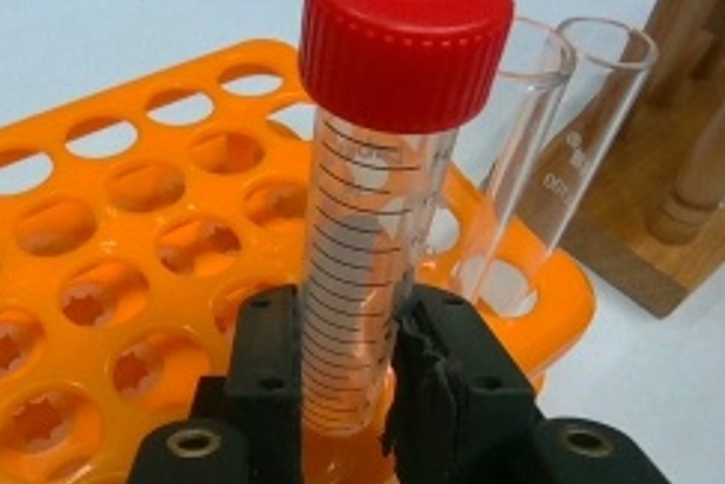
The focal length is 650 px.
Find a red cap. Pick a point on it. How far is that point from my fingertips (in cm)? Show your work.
Where the fingertips would meet: pixel (345, 364), depth ~ 11.4 cm
Red cap: pixel (407, 19), depth ~ 4.9 cm
Ahead = object depth - fingertip depth = 4.9 - 11.4 = -6.5 cm
Right of the fingertips ~ -0.1 cm
Down from the fingertips ~ -3.0 cm
Total distance = sqrt(ahead**2 + right**2 + down**2) = sqrt((-6.5)**2 + (-0.1)**2 + (-3.0)**2) = 7.2 cm
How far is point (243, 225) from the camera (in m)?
0.145
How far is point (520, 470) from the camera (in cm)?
7.3
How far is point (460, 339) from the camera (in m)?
0.085
